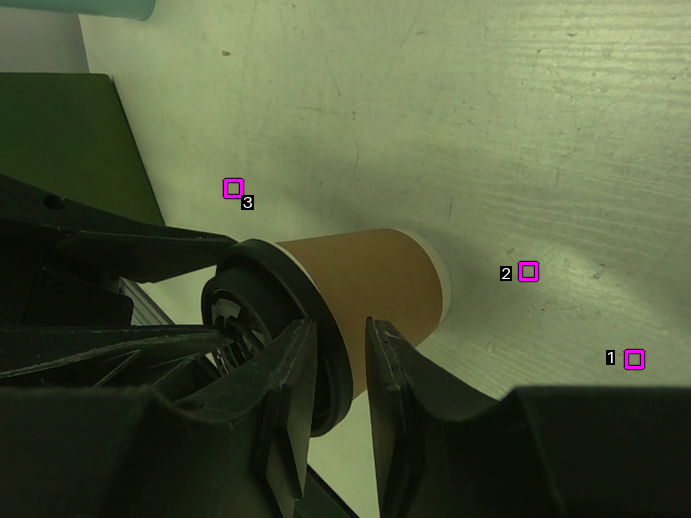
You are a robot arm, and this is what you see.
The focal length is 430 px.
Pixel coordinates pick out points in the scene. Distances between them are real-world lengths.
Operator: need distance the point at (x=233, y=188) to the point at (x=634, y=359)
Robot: around 308 millimeters
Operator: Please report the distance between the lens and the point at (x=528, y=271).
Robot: around 187 millimeters
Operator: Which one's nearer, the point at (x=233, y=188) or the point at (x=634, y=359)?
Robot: the point at (x=634, y=359)
